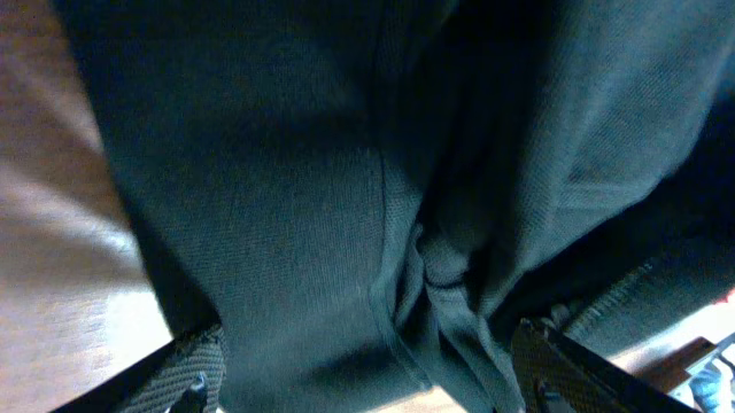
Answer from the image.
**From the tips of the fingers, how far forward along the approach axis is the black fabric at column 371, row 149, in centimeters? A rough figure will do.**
I'd say 2 centimeters.

